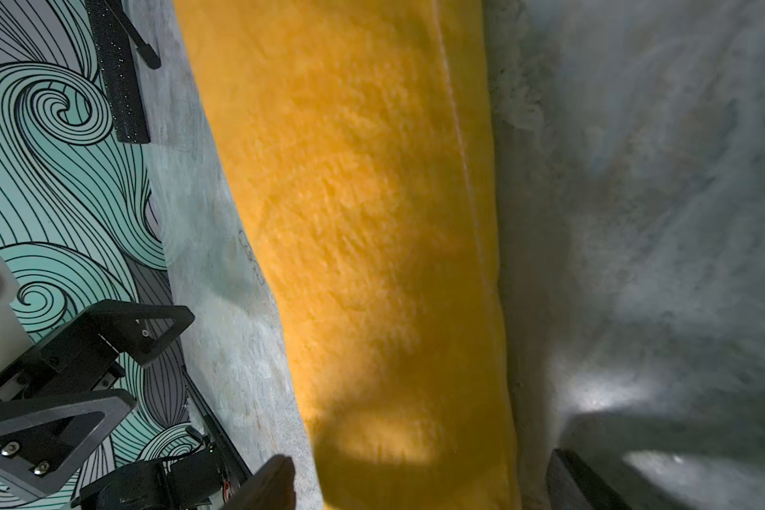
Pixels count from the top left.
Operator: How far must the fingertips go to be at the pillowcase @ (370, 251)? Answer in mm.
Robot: 62
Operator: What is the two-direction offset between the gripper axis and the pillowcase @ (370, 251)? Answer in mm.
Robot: 10 left, then 61 up
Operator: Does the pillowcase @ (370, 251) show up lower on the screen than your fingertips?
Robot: no
